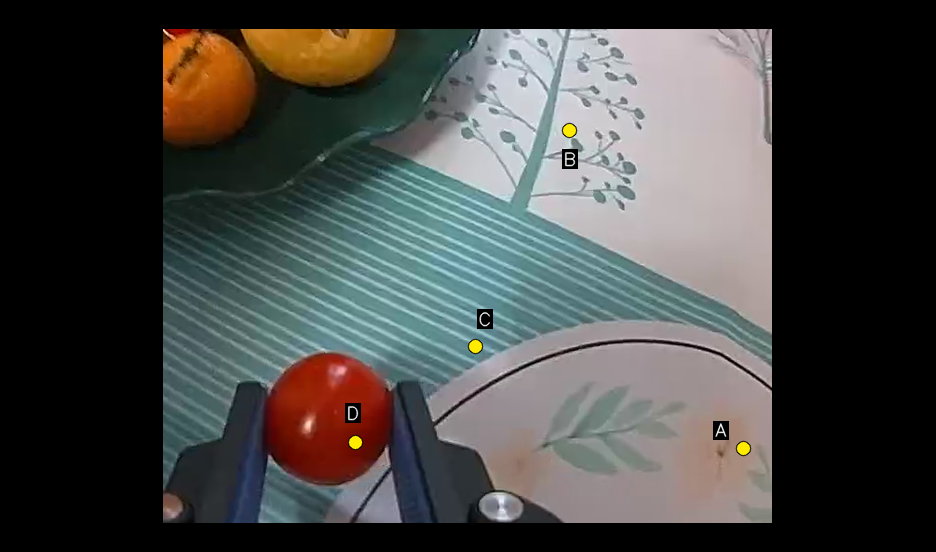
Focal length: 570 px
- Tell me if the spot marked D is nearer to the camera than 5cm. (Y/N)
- N.
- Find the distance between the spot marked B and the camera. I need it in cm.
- 21cm.
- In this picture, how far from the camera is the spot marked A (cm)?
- 17cm.
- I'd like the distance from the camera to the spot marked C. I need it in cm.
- 17cm.
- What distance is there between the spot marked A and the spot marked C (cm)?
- 10cm.
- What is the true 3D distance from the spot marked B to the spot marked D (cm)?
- 15cm.
